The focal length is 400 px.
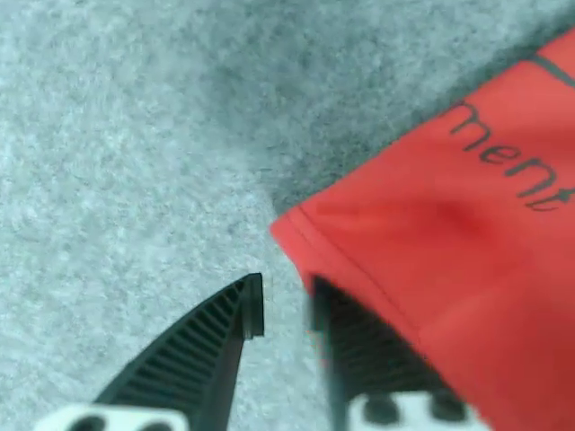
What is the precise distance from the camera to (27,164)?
0.638 ft

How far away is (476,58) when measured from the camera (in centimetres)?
15.7

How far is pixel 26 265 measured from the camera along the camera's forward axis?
20.7 cm

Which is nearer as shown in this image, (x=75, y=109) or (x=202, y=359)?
(x=202, y=359)

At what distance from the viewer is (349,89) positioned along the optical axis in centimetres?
16.6

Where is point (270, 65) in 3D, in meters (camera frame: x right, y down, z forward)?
(-0.006, -0.063, 0.168)

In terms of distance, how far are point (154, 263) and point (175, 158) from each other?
53mm

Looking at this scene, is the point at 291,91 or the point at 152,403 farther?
the point at 291,91

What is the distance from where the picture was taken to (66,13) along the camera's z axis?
0.577 feet

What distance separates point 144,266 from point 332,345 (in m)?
0.129

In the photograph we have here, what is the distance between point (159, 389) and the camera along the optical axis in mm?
84

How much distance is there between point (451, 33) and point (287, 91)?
67mm

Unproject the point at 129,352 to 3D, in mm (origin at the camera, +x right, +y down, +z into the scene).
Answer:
(-80, 70, 210)

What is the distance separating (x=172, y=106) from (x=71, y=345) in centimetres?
13.7

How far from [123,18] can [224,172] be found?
7.7cm

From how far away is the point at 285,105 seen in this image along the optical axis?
0.171 m

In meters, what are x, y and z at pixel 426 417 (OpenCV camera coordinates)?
(0.025, 0.036, 0.073)

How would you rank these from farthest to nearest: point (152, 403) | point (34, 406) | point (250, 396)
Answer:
point (34, 406) > point (250, 396) > point (152, 403)

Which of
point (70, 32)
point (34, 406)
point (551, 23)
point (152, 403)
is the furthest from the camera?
point (34, 406)

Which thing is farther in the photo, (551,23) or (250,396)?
(250,396)

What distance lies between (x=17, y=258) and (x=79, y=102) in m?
0.087

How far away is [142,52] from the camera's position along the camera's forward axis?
175 millimetres

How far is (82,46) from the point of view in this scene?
0.178 meters
